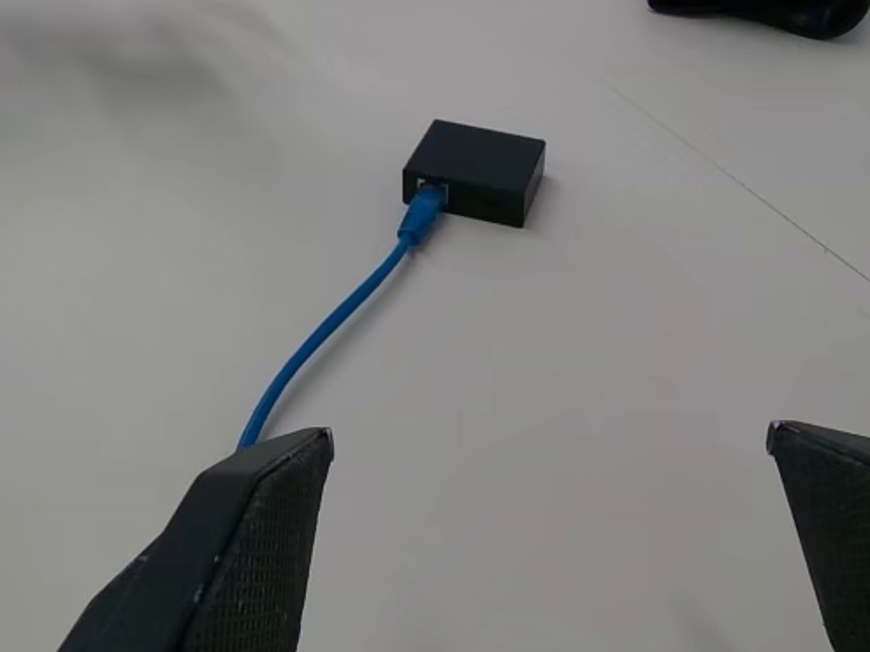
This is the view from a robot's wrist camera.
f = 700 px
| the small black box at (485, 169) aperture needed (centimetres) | 5 |
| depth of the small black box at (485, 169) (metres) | 0.28 |
